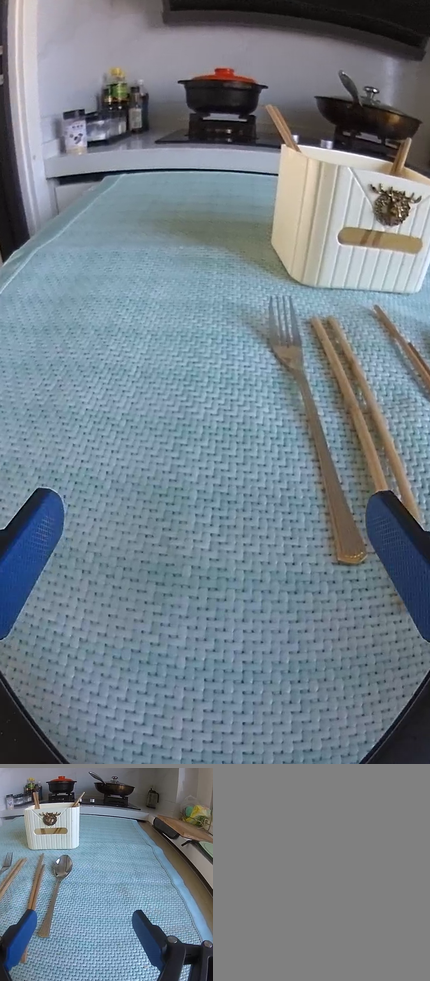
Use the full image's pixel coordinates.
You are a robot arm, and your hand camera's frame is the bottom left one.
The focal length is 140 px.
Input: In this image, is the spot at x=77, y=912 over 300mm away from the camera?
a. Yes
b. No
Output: b.
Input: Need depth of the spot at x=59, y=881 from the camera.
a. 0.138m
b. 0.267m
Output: b.
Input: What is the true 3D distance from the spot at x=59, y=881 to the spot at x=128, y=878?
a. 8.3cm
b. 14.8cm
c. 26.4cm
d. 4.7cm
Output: b.
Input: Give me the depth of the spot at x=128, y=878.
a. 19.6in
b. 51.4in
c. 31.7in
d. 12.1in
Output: d.
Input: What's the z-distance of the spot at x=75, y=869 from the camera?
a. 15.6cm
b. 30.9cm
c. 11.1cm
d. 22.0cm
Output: b.
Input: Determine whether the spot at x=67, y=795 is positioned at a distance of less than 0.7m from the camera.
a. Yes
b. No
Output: b.
